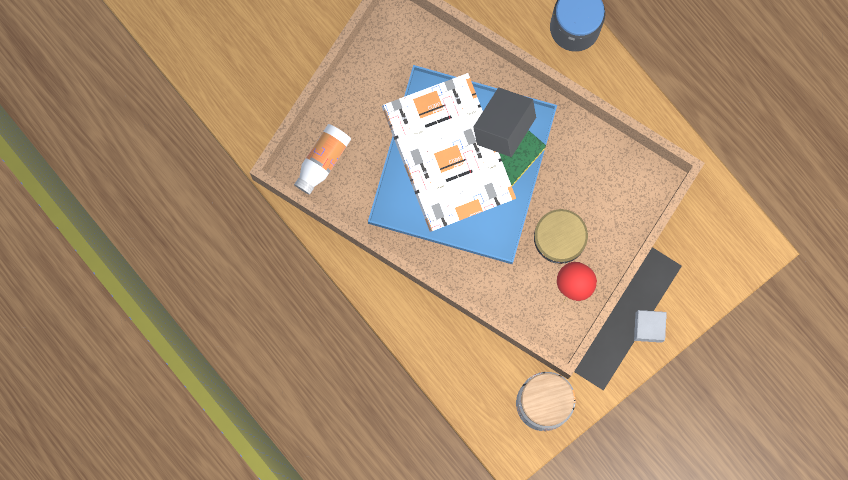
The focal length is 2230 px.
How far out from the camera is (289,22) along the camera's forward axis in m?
3.641

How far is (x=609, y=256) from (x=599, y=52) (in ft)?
1.100

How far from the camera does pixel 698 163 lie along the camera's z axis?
11.605ft

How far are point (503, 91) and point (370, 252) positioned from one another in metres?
0.332

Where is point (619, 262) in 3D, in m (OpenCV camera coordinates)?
(0.314, 0.036, 3.588)

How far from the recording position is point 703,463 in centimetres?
434.4

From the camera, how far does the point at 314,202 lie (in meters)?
3.599

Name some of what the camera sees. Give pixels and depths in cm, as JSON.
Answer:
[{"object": "book", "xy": [447, 153], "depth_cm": 352.6}, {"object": "bottle", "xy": [322, 158], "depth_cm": 356.3}]

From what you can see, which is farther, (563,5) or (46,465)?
(46,465)

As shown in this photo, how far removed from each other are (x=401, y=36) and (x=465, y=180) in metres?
0.279

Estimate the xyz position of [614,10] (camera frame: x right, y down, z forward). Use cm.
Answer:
(38.1, -45.8, 446.2)

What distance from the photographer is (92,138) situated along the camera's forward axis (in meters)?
4.423

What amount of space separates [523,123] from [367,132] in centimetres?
27.0

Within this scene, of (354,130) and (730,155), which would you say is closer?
(354,130)

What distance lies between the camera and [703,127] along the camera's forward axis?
4.432 m

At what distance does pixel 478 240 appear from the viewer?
358.9cm

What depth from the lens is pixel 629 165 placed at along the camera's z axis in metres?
3.609
